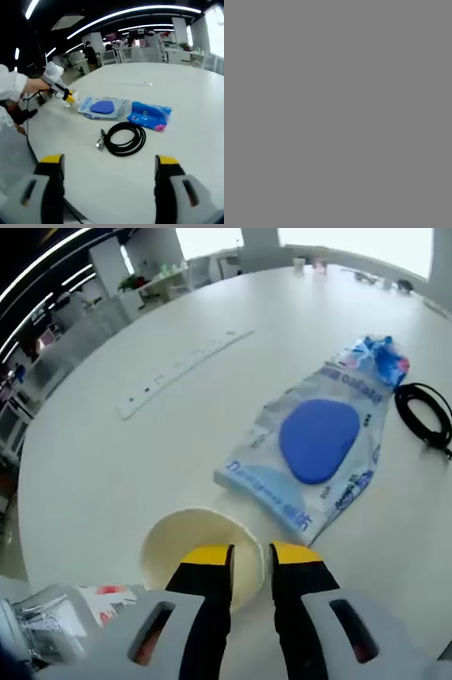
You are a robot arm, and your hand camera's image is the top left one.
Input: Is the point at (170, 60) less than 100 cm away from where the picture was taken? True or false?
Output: False
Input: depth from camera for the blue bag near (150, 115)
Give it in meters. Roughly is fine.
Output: 0.29 m
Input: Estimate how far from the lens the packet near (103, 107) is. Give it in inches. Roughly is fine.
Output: 15 in
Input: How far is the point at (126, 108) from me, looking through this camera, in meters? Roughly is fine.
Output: 0.37 m
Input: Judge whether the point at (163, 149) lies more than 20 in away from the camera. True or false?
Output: False
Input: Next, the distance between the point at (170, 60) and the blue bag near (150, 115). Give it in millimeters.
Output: 2872 mm
